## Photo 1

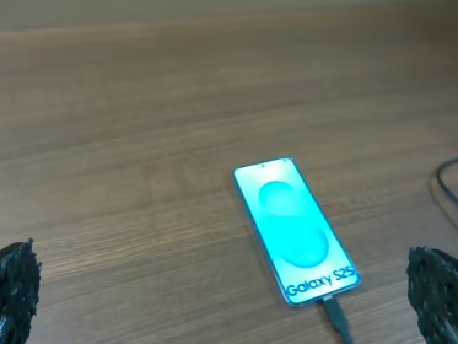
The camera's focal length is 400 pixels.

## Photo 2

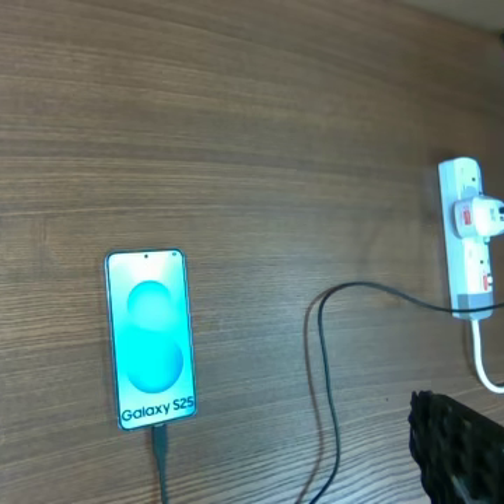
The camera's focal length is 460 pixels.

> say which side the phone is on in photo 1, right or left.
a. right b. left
a
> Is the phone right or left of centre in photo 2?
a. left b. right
a
